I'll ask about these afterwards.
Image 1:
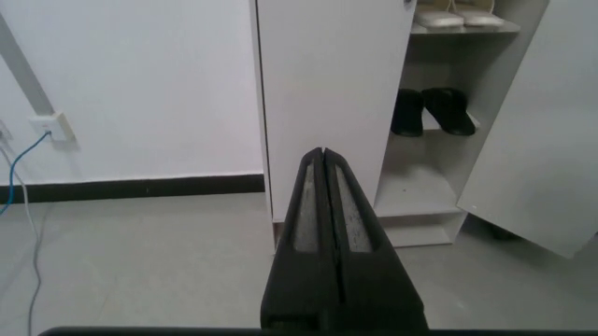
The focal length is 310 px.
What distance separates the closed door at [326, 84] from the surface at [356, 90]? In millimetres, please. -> 58 millimeters
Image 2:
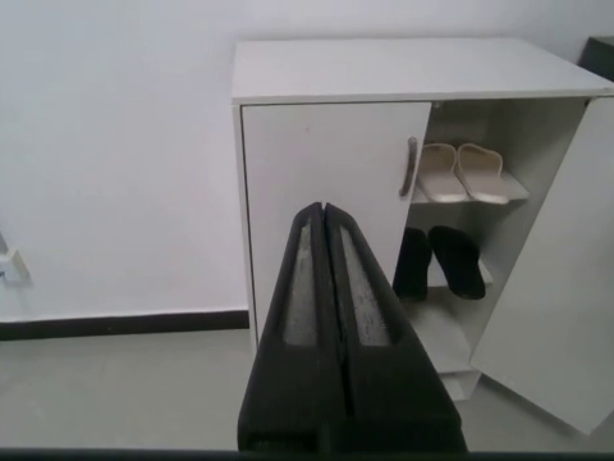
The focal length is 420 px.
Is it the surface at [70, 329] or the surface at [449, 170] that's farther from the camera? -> The surface at [70, 329]
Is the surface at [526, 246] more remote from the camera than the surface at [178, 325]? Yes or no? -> No
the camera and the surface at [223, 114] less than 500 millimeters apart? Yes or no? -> No
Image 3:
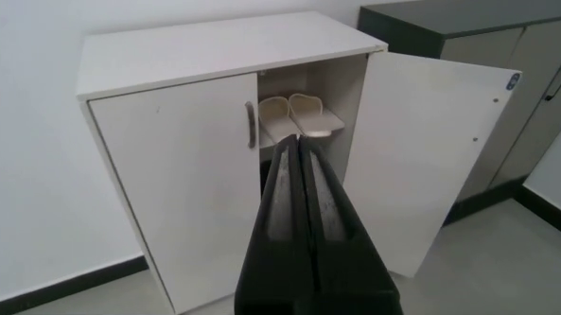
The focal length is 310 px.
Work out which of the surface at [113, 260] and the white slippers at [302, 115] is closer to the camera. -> The white slippers at [302, 115]
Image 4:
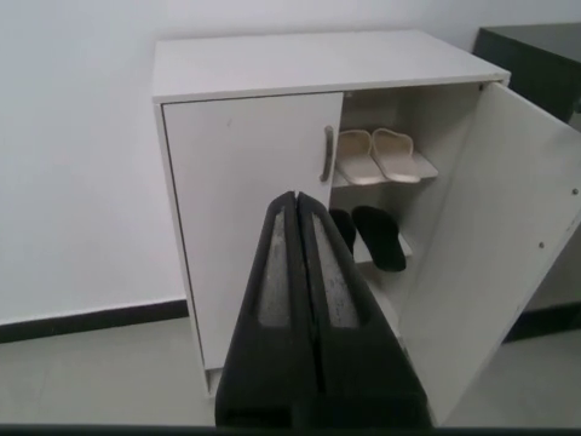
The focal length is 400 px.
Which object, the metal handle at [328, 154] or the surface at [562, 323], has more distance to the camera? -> The surface at [562, 323]
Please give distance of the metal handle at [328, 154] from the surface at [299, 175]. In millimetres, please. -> 55 millimeters
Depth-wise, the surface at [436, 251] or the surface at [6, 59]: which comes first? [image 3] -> The surface at [6, 59]
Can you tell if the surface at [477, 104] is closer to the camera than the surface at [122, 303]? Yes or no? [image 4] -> Yes
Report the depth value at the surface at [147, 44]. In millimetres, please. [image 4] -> 716 millimeters
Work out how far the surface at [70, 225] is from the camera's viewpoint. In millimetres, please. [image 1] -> 954 millimeters
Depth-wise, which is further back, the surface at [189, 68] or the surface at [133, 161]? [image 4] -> The surface at [133, 161]
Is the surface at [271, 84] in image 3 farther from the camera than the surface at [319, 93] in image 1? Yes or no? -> Yes
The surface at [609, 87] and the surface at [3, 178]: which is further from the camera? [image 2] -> The surface at [3, 178]
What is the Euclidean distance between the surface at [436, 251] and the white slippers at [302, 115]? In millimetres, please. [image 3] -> 866 millimeters
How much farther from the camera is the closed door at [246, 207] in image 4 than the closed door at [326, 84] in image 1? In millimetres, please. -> 85 millimeters
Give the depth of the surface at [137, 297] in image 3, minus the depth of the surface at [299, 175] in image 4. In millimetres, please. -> 371 millimeters
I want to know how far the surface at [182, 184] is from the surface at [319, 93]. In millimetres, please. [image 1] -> 633 millimeters
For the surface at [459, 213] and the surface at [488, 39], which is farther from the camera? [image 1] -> The surface at [459, 213]
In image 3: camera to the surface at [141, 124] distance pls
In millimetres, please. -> 463 millimeters
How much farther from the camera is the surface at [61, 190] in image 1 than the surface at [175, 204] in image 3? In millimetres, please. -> 402 millimeters
